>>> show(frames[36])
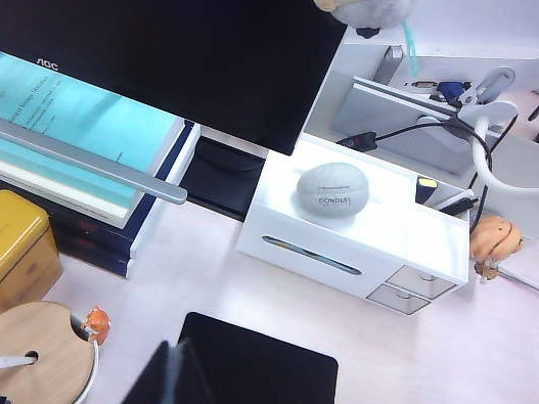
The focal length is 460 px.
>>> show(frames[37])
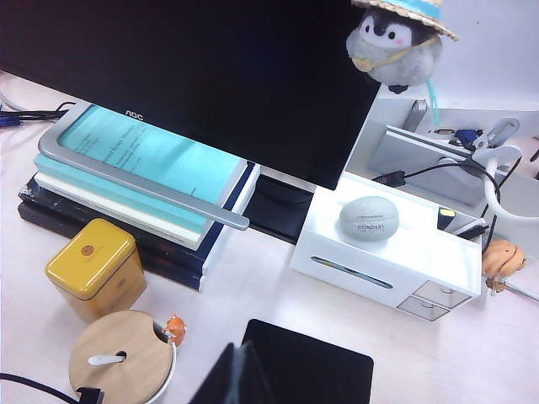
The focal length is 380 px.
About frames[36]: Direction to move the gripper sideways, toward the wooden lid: left.
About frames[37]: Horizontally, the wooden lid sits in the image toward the left.
